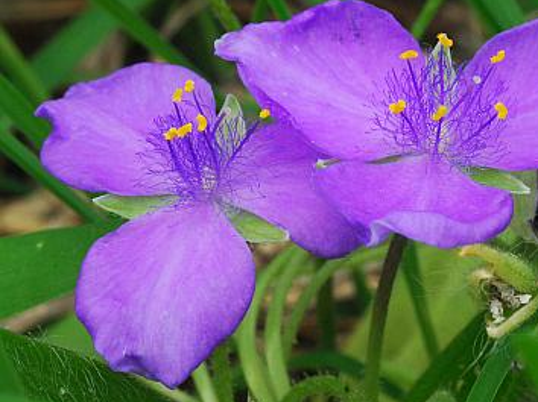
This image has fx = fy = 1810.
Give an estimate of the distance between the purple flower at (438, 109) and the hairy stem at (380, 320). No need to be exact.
2 centimeters
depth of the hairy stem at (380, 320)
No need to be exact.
19 centimeters
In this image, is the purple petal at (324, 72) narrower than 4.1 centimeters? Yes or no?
yes
